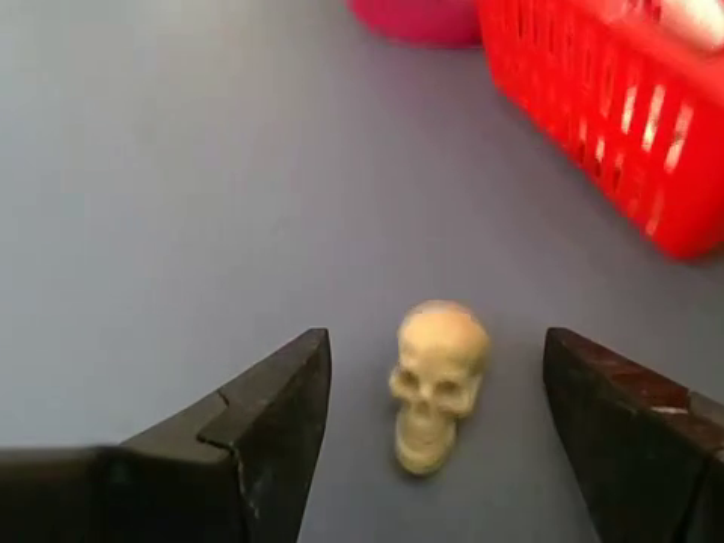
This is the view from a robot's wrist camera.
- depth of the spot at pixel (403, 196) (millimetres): 150
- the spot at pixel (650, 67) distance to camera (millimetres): 87
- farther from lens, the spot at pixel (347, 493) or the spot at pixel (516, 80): spot at pixel (516, 80)
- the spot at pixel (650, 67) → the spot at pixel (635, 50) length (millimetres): 5
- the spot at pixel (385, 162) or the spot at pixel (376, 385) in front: spot at pixel (376, 385)
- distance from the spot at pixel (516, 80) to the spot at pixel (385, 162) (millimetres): 47
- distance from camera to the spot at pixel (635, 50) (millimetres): 89
